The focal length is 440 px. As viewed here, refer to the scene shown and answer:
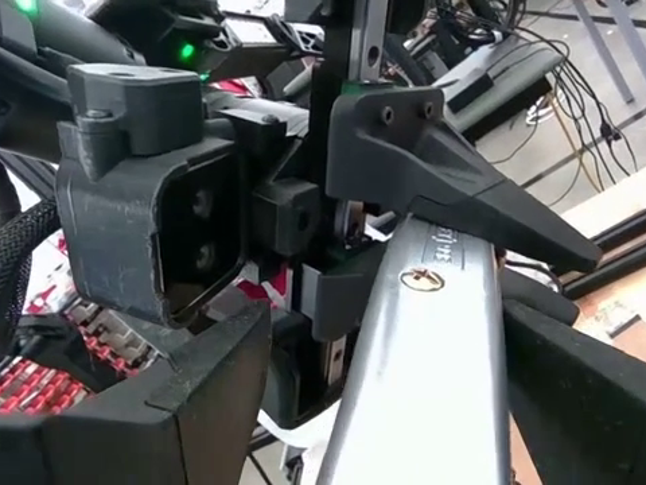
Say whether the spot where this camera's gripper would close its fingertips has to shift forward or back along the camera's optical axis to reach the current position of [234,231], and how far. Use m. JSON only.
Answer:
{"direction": "forward", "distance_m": 0.037}

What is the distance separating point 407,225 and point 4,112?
12.7cm

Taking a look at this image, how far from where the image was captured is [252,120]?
141 millimetres

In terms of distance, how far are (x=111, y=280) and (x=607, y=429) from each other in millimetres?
117

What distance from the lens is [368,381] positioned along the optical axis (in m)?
0.074

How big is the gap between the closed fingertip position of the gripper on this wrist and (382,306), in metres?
0.017

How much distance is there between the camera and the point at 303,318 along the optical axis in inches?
6.53

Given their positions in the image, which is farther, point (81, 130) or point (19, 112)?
point (19, 112)

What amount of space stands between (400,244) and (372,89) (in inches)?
1.96

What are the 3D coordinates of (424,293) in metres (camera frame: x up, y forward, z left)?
(-0.011, 0.096, -0.022)

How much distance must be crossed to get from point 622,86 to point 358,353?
113.78 inches

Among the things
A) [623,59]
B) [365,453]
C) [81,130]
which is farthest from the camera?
[623,59]

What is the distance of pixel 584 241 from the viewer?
0.118 meters

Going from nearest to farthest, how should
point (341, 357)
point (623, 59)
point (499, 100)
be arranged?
point (341, 357) → point (499, 100) → point (623, 59)

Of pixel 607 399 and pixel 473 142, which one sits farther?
pixel 473 142

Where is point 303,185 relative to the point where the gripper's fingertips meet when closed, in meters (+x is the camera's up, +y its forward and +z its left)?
(0.037, 0.038, 0.021)

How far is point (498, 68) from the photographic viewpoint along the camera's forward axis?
1035 mm

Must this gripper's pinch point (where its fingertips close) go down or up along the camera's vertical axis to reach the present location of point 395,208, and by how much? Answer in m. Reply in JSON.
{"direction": "up", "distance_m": 0.029}

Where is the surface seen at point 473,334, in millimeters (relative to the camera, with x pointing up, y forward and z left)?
(-18, 83, -29)

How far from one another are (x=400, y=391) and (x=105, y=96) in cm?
9.5

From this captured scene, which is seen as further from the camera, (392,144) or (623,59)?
(623,59)

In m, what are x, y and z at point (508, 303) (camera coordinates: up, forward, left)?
(-0.014, 0.099, -0.043)

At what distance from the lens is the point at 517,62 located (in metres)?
0.998

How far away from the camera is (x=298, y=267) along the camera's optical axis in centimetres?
15.8

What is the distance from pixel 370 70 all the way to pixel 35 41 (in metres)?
0.108

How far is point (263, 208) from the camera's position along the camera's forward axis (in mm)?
147

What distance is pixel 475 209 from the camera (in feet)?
0.394
